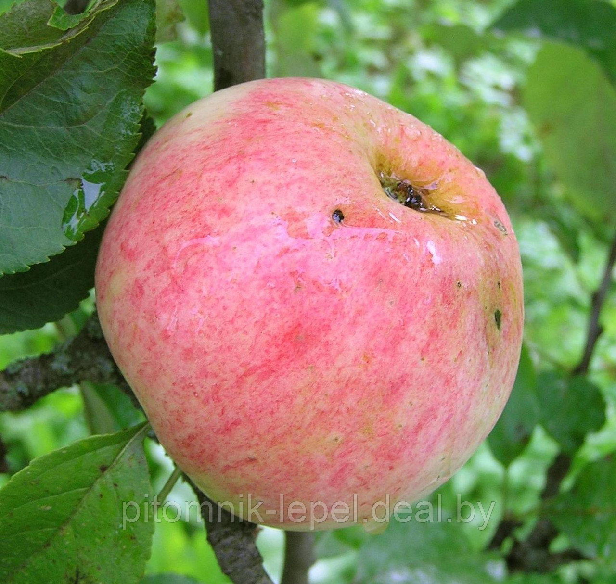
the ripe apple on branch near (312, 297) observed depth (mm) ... 185
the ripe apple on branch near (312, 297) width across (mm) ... 82
